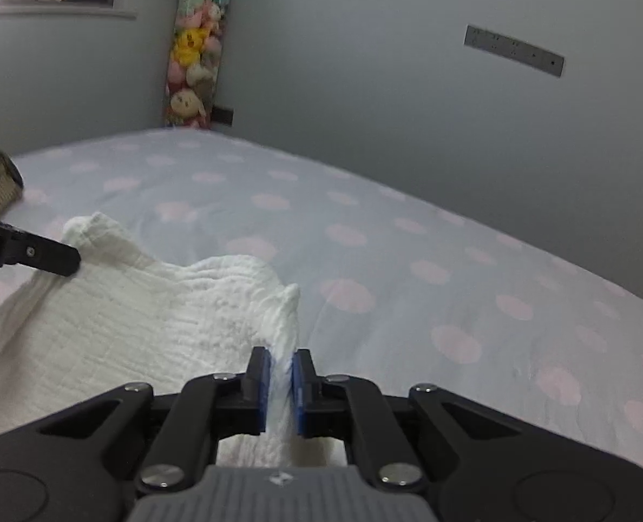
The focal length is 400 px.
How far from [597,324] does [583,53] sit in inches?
47.41

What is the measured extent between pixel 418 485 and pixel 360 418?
2.2cm

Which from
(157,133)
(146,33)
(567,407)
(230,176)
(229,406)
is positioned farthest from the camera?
(146,33)

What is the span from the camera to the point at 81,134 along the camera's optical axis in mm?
1465

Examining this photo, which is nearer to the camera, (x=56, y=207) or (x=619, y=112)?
(x=56, y=207)

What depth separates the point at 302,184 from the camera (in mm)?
828

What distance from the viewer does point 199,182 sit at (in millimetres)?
718

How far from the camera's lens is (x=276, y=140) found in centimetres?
181.2

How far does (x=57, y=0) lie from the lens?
1112 mm

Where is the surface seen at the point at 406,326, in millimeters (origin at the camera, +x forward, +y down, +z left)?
(457, 75, -98)

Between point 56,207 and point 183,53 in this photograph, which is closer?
point 56,207

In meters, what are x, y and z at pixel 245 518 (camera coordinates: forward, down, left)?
(0.047, 0.035, 0.010)

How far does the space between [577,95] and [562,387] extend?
4.358ft

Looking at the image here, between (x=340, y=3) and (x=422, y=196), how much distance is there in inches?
35.23

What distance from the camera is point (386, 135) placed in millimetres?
1594

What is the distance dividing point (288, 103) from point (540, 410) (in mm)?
1654

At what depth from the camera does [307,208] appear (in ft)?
2.34

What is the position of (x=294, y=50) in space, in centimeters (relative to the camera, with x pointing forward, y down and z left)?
(162.8, -93.5, 10.6)

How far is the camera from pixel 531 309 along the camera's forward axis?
56.6cm

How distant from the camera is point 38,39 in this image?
43.35 inches

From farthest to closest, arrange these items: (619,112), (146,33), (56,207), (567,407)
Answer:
(146,33)
(619,112)
(56,207)
(567,407)

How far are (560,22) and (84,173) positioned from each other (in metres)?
1.65

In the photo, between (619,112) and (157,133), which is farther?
(619,112)
